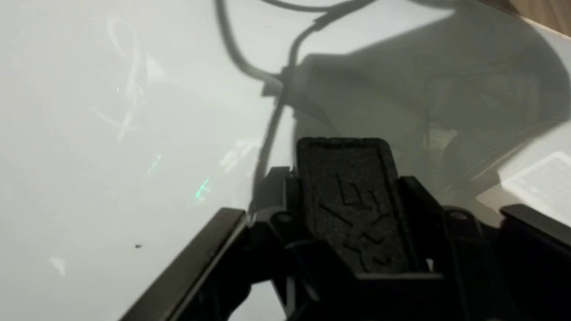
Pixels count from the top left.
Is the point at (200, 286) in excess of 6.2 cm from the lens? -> yes
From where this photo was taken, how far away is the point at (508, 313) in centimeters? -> 7.3 cm
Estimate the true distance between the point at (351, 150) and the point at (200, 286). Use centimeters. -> 10.6 cm
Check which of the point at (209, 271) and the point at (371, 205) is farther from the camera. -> the point at (371, 205)
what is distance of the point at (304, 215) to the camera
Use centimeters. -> 14.4 cm
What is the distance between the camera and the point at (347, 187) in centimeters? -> 15.7 cm
